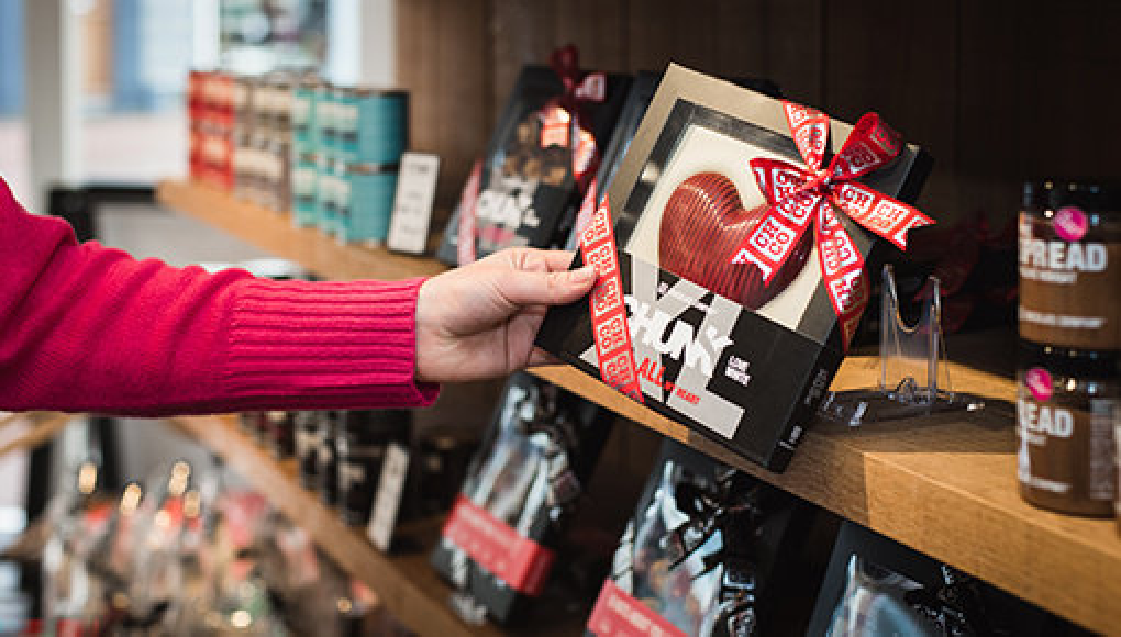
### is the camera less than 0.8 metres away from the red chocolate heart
No.

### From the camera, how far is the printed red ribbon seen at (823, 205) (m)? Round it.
1.0 metres.

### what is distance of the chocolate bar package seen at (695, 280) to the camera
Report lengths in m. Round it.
1.1 metres.

